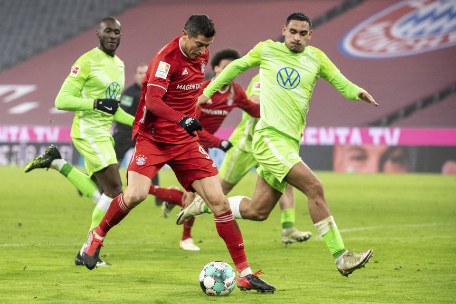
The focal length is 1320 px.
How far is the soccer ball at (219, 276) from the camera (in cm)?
957.8
